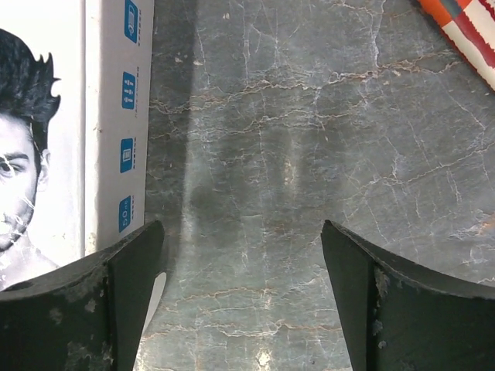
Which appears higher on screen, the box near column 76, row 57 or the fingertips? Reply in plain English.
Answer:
In the picture, the box near column 76, row 57 appears higher than the fingertips.
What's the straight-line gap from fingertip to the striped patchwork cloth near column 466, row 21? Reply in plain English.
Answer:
Measured at the fingertips, my distance to the striped patchwork cloth is 148 mm.
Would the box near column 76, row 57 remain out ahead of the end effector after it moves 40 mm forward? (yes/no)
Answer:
no
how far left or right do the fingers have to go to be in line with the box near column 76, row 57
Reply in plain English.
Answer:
Taken left-right from the claw, the box near column 76, row 57 is located 59 mm to the left.
